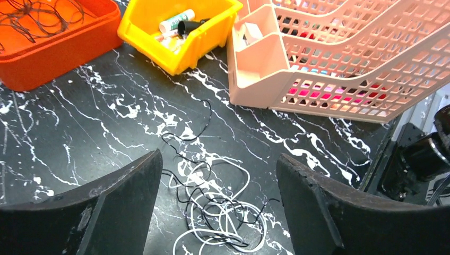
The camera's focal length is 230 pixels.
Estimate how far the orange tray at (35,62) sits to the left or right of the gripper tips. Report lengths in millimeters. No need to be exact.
left: 233
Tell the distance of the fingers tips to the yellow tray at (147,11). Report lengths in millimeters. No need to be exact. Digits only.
335
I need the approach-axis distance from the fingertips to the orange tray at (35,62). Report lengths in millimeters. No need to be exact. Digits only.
167
